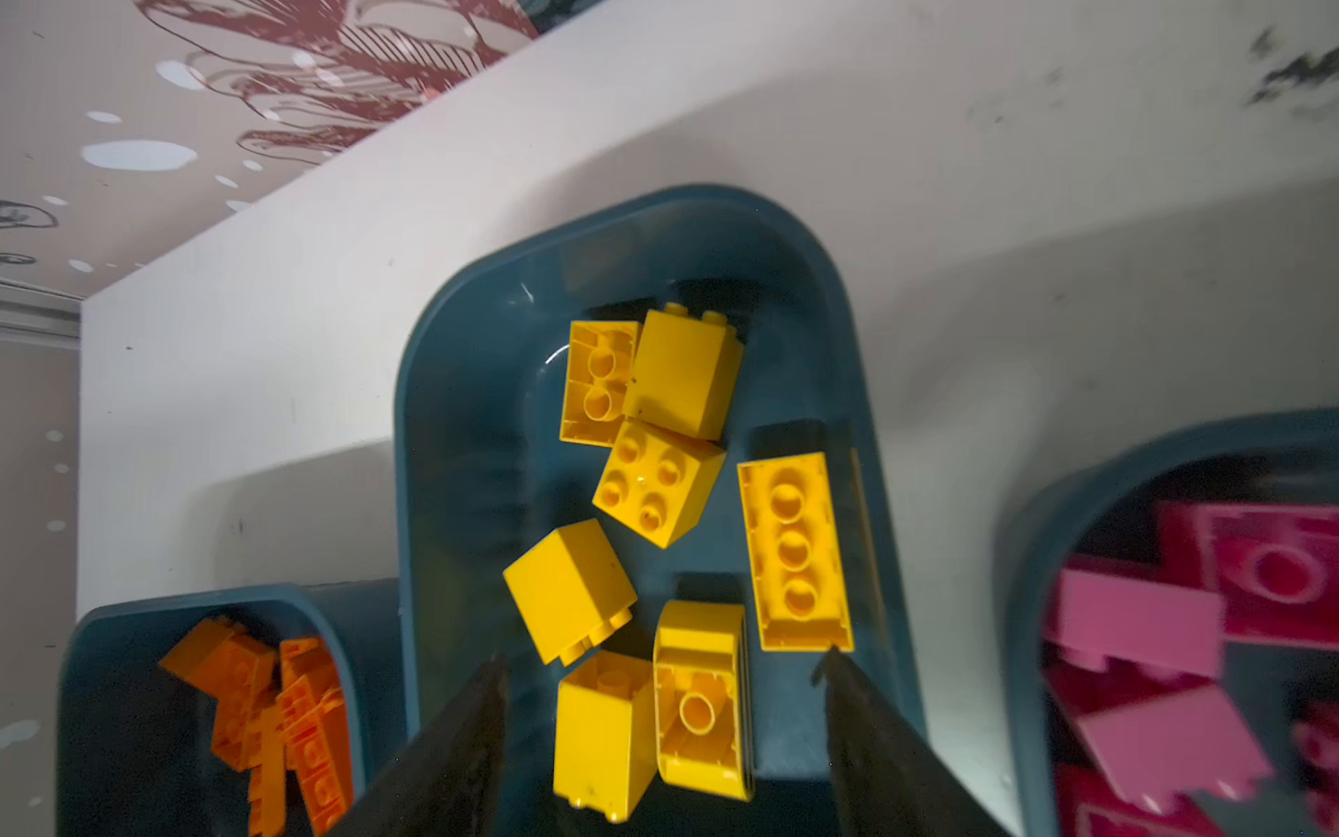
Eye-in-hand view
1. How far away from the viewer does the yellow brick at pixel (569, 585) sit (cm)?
18.3
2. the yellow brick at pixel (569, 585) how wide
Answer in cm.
4.3
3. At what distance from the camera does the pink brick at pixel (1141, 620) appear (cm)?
12.3
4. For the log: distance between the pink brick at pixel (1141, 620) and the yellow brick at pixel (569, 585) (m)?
0.173
